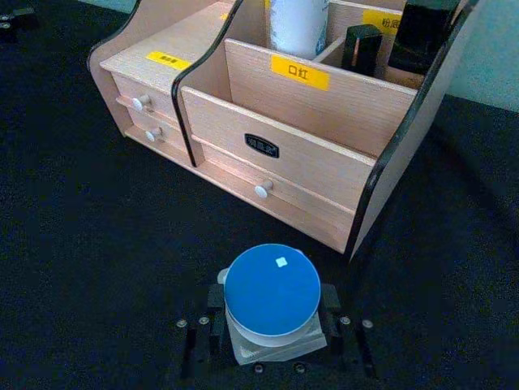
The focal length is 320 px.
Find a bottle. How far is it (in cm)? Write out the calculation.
Location: (298, 20)
Endpoints: (270, 29), (326, 29)
Span in the image = 326 − 270 = 56 px
Actual span ≈ 4.2 cm
Depth = focal length × actual span / span in the image = 320 × 4.2 / 56 = 24.0 cm
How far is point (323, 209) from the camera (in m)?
0.242
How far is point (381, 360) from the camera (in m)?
0.118
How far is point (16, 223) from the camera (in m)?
0.288
